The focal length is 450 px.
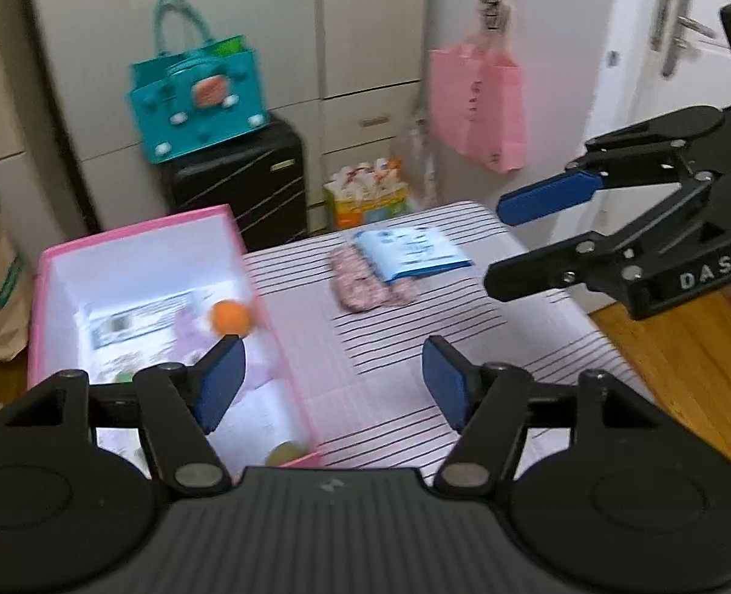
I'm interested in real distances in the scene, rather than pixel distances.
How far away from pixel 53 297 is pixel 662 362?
154.7cm

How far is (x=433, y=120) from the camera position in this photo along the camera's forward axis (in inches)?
47.02

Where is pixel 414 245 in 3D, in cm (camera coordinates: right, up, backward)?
(6.0, 6.1, -54.7)

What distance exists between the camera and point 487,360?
47.4cm

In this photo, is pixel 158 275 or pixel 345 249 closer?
pixel 158 275

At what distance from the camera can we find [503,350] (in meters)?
0.484

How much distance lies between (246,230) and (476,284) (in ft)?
2.388

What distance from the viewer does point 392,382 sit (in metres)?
0.452

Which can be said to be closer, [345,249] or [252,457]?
[252,457]

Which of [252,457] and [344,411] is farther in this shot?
[344,411]

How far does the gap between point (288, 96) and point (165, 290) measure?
0.864 m

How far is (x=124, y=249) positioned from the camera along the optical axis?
42.9cm

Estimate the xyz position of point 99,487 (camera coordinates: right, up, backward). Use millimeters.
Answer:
(-36, -28, -53)

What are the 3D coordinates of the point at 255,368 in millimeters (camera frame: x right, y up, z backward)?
(-107, -72, -439)

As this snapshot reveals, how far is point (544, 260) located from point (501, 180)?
1.060 m

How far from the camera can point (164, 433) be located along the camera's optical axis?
0.075 metres

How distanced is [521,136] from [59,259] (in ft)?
3.219

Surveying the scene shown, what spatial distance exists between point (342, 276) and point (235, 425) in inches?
7.72

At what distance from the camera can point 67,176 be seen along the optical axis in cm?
116.1

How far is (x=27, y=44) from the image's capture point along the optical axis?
2.853 feet

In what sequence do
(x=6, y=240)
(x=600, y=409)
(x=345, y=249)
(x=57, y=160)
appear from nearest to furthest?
(x=600, y=409), (x=345, y=249), (x=6, y=240), (x=57, y=160)

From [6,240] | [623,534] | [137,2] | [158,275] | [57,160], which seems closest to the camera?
[623,534]

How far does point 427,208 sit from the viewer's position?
58.33 inches
